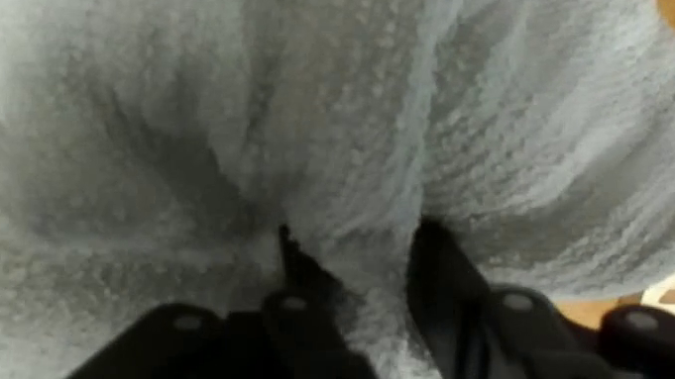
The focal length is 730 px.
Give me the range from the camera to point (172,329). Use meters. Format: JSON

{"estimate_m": 0.11}

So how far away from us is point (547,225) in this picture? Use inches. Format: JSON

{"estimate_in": 6}

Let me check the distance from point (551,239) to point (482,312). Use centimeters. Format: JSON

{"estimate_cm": 4}

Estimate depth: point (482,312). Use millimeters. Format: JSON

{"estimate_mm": 123}

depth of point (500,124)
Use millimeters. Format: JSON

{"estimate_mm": 147}

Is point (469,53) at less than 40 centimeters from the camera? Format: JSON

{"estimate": true}

